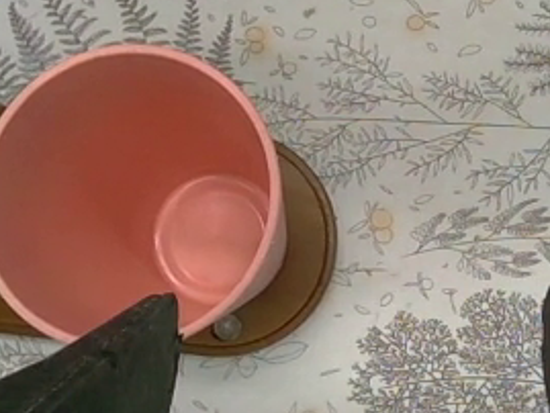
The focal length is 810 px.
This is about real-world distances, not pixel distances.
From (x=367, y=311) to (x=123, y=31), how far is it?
18.1 cm

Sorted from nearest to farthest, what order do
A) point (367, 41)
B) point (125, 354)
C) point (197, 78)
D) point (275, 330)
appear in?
point (125, 354)
point (197, 78)
point (275, 330)
point (367, 41)

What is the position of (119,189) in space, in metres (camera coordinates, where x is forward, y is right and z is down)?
(0.321, -0.059, -0.007)

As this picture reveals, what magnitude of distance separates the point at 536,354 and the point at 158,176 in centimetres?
18.6

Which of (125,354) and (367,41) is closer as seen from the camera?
(125,354)

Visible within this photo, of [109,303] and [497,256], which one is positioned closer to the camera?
[109,303]

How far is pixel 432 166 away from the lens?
0.38 meters

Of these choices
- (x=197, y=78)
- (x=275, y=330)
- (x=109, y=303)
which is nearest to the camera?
(x=197, y=78)

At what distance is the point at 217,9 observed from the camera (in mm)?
400

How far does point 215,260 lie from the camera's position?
0.36m

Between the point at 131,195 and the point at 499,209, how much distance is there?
0.17m

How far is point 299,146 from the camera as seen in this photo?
385mm

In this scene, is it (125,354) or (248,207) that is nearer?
(125,354)

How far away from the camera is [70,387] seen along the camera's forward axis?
10.2 cm

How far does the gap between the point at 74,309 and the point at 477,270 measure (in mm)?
191

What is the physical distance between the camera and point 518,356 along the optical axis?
0.36 m

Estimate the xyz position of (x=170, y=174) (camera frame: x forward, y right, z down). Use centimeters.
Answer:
(34.8, -4.3, -1.3)

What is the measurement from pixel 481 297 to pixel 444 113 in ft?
0.29

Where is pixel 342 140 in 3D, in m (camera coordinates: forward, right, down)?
(0.383, 0.033, -0.032)

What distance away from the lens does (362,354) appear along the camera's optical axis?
14.45 inches

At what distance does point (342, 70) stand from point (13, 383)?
30.4cm

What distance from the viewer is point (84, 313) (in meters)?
0.26

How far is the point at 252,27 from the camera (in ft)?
1.30
